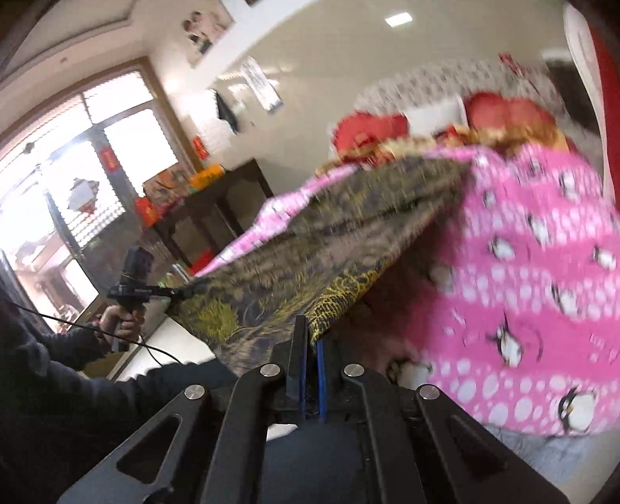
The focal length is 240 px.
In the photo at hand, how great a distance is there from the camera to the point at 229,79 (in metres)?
1.65

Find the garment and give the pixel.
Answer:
[332,240]

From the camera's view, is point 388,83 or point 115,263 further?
point 115,263

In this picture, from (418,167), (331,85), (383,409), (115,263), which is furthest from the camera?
(115,263)

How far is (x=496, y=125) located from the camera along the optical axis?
645mm

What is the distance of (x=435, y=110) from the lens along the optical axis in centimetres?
82.5

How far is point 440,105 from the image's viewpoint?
2.675 ft

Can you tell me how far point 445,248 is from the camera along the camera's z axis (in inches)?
12.06

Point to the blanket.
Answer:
[548,271]

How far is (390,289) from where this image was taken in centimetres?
29.2

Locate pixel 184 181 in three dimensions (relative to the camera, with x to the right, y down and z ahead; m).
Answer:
(-1.241, -0.709, 2.104)

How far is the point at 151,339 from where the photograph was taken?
1.97 meters

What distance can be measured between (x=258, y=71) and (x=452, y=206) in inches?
73.57

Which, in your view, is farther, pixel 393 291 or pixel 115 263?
pixel 115 263

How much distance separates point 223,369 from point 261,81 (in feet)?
6.50

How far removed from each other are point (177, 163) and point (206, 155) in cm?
43.0

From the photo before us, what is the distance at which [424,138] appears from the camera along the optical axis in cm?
61.1

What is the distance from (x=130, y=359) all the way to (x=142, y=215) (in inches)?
59.40

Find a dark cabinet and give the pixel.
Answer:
(217, 209)

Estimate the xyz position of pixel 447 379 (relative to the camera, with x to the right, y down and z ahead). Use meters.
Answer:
(0.125, 0.115, 0.172)
